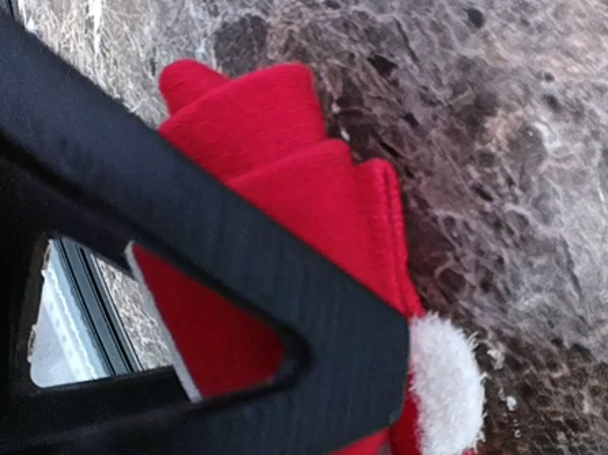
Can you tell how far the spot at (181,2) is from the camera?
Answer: 10.3 cm.
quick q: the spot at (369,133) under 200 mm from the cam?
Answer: Yes.
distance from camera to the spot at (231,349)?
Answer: 6.5 cm.
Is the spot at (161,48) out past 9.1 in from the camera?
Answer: No.
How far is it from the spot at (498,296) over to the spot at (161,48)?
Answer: 10.1 cm.
